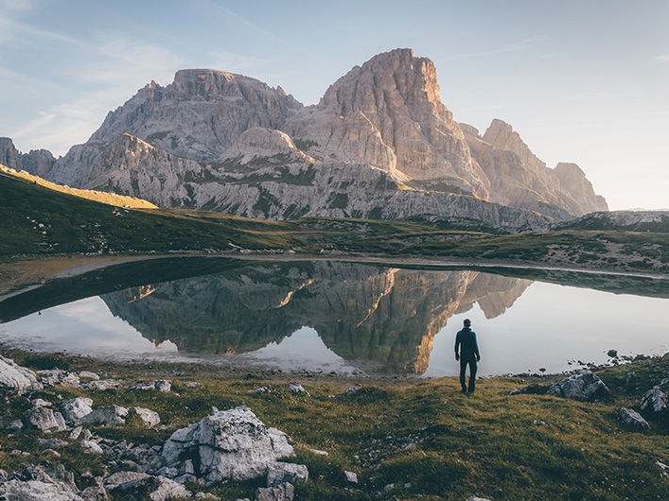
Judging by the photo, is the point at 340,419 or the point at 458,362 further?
the point at 458,362

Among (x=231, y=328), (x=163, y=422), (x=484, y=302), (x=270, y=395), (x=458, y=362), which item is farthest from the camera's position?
(x=484, y=302)

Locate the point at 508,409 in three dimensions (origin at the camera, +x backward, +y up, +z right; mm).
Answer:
(-19812, -9192, 9990)

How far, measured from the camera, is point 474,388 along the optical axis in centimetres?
2418

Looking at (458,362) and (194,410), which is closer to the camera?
(194,410)

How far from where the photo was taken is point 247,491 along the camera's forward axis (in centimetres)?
1239

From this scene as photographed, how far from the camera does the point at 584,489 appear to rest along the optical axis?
40.0 ft

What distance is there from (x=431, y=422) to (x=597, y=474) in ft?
23.2

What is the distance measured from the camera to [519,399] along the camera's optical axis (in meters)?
22.3

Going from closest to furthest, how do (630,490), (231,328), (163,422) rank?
(630,490), (163,422), (231,328)

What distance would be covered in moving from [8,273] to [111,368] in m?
69.7

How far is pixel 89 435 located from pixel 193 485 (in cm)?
619

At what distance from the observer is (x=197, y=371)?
3572cm

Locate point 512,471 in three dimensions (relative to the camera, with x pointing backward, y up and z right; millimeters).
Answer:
(-13141, -8441, 6777)

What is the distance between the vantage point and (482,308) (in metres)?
67.3

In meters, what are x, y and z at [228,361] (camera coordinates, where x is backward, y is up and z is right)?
(-39.30, -12.37, -11.61)

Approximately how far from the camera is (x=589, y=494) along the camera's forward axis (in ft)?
39.2

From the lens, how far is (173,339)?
152ft

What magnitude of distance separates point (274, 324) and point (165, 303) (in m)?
23.0

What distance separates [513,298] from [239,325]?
195ft

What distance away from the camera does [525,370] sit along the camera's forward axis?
37.9m

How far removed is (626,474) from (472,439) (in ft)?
18.1

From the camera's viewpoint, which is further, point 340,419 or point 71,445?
point 340,419
